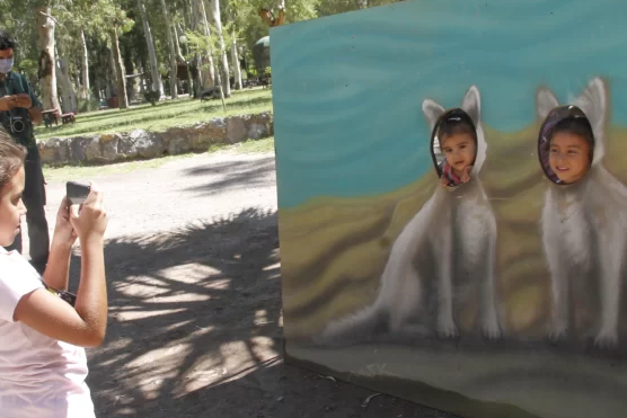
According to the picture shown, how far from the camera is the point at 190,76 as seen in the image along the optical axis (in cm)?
3834

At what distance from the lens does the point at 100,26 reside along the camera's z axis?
29570 millimetres

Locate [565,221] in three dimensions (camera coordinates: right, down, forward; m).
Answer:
(1.02, 0.05, 2.71)

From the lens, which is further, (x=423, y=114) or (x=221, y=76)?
(x=221, y=76)

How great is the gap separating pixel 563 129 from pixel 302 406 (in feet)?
6.09

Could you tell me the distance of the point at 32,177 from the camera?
5103 millimetres

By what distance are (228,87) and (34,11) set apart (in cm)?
814

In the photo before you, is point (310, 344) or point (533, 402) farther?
point (310, 344)

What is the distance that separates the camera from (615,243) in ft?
8.56

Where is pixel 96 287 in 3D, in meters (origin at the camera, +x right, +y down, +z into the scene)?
(-0.58, 0.21, 1.75)

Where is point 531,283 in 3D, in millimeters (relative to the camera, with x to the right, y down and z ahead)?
(929, 317, 2858)

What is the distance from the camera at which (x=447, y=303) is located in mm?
3166

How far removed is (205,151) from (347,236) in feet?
36.2

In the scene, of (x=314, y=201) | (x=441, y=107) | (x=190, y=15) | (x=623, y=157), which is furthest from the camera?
(x=190, y=15)

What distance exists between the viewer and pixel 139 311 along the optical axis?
5027 mm

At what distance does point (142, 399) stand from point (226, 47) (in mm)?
18115

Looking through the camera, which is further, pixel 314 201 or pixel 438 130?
pixel 314 201

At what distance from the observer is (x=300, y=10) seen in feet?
114

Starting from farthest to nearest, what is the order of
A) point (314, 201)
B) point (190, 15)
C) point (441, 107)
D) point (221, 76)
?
1. point (190, 15)
2. point (221, 76)
3. point (314, 201)
4. point (441, 107)

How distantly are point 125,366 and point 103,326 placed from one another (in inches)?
97.0

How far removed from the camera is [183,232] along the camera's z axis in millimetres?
7248

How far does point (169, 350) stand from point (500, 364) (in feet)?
7.02

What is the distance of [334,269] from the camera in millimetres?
3614
